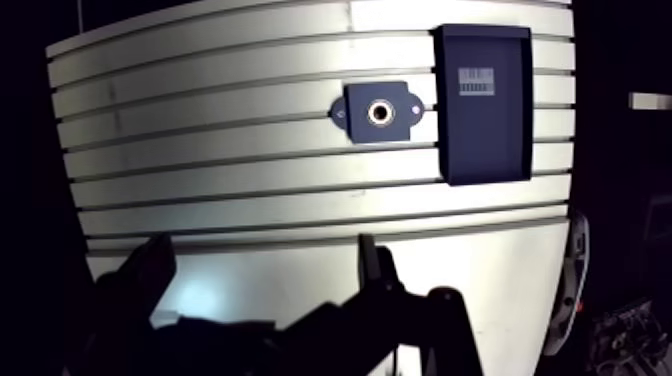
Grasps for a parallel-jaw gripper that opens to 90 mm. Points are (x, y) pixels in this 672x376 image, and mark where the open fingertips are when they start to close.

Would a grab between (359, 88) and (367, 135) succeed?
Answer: No

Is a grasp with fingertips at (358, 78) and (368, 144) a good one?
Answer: Yes

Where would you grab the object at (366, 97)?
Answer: [[367, 76], [371, 145]]

